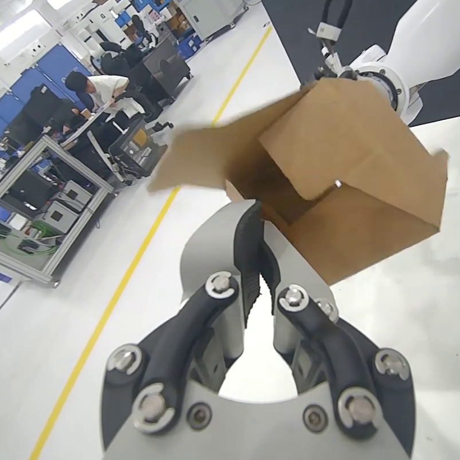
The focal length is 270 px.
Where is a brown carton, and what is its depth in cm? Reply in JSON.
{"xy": [285, 154], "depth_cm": 12.3}
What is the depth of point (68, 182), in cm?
279.5
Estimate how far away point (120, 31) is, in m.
3.81
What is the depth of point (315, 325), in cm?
7.8
